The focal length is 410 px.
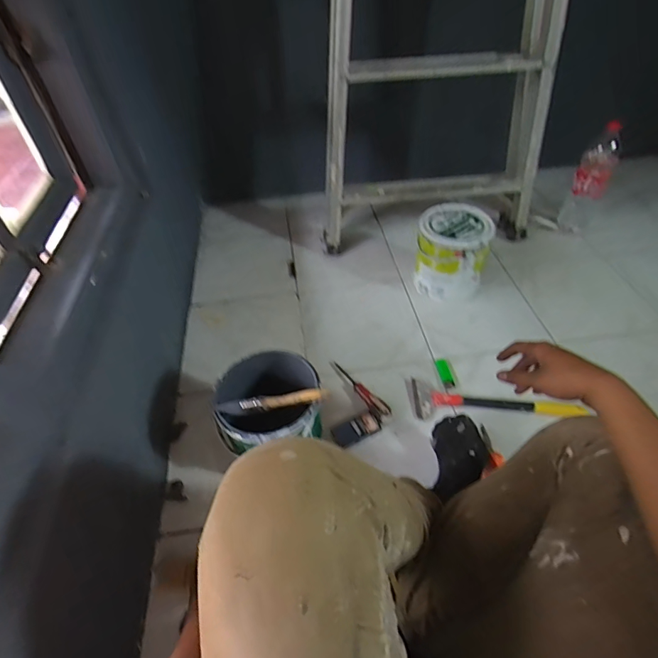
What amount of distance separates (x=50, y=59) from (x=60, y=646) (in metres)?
0.95

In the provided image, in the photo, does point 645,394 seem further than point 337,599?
Yes

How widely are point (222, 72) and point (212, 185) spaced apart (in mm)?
382

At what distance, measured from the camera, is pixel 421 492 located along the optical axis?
22.91 inches

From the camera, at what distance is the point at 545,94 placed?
1.04 metres

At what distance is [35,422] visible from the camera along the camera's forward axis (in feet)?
1.66

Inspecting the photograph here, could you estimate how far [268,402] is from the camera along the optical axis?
0.67 metres

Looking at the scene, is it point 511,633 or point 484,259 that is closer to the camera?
point 511,633

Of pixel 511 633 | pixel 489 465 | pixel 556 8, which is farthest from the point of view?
pixel 556 8

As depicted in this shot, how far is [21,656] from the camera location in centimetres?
40.5

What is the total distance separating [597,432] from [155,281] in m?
0.94

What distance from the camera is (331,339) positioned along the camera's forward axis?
1.03m

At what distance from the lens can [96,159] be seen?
912mm

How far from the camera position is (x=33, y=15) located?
73.2cm

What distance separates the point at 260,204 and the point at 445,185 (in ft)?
2.27

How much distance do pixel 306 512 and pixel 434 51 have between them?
1409 mm

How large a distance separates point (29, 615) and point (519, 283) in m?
1.20

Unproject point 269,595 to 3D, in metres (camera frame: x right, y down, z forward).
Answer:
(-0.040, 0.179, 0.276)

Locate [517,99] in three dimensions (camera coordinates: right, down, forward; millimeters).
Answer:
(532, -646, 1157)

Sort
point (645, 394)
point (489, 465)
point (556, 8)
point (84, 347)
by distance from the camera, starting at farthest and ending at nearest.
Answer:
1. point (645, 394)
2. point (556, 8)
3. point (489, 465)
4. point (84, 347)

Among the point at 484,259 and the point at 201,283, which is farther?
the point at 201,283

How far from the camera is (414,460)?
825 millimetres

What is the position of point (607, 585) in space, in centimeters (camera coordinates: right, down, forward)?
(29.4, 27.1, 43.3)
